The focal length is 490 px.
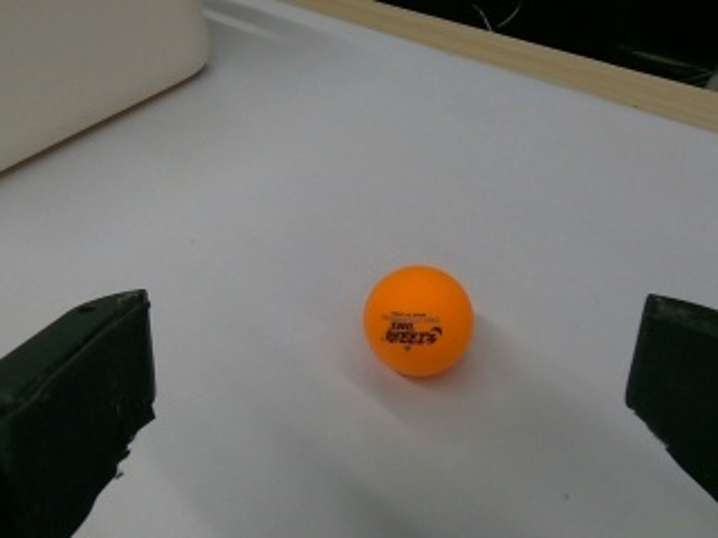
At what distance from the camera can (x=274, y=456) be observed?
16.8 centimetres

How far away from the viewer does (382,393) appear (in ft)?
0.598

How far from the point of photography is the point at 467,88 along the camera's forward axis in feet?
1.074

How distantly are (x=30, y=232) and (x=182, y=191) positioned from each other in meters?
0.080

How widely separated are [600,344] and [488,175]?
11.0 cm

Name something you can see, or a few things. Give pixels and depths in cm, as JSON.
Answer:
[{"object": "orange ball", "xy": [418, 321], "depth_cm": 16.4}]

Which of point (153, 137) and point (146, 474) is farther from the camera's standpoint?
point (153, 137)

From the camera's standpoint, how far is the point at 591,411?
0.176 meters

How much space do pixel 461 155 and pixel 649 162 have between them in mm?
101

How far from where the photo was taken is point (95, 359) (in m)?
0.069

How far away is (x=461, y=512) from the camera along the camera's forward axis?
0.508 ft

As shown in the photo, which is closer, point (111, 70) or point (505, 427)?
point (505, 427)

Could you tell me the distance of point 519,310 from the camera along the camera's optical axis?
207mm

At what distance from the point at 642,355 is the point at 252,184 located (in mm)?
219

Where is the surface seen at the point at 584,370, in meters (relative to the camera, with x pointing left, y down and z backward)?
(-0.085, 0.039, -0.187)

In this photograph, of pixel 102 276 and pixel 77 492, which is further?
pixel 102 276

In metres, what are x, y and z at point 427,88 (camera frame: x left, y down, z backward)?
(-0.046, -0.121, -0.329)

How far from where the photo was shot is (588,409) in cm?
17.7
